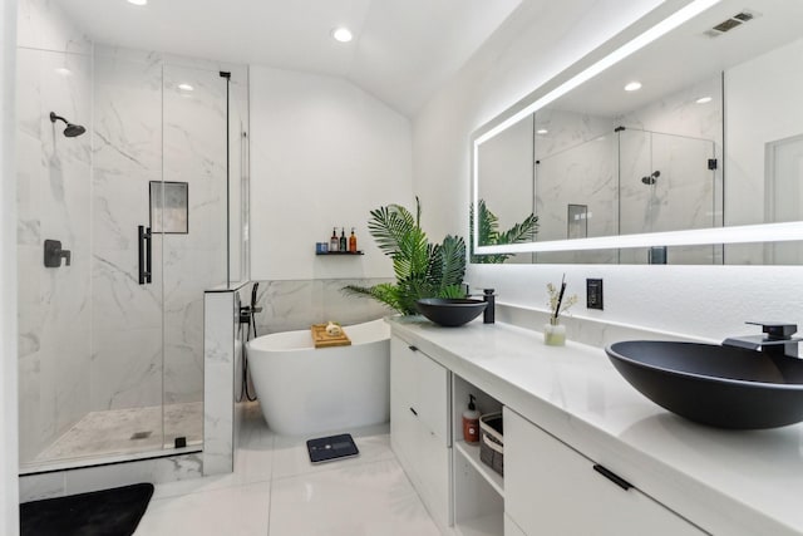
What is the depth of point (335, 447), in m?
2.281
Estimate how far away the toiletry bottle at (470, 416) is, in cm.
144.7
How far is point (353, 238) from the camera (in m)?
3.285
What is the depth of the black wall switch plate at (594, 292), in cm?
150.1
